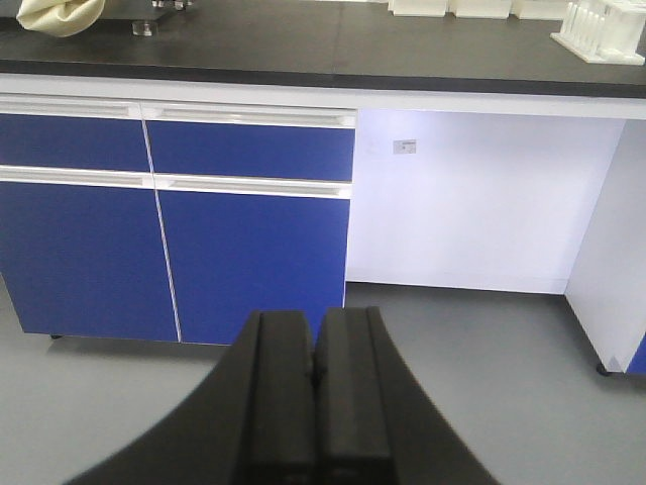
What distance is pixel (491, 116) from the camera at?
[A] 0.59m [B] 2.47m [C] 5.07m [D] 1.20m
Answer: [D]
What's the straight distance from pixel (282, 445) over to pixel (460, 292)?
[A] 1.46m [B] 0.94m
Answer: [A]
I'd like the distance from the camera to pixel (282, 445).
[A] 0.08m [B] 0.12m
Answer: [A]
2m — is pixel (184, 324) closer than that to the camera?
[A] Yes [B] No
Answer: [A]
Say the depth of pixel (217, 260).
[A] 1.07m [B] 0.62m [C] 0.35m
Answer: [A]
